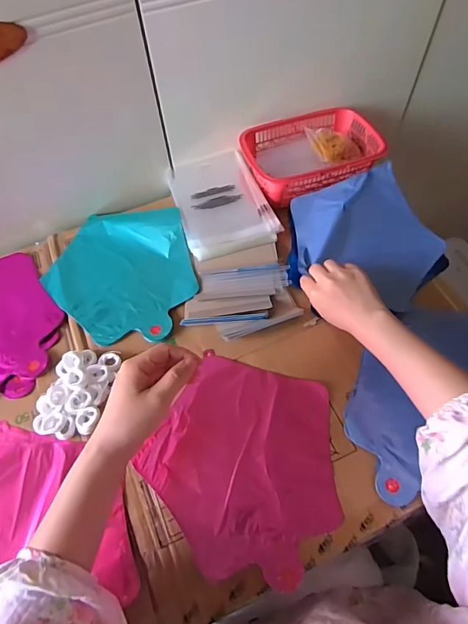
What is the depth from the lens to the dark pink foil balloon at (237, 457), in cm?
48.6
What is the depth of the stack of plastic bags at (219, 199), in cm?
66.4
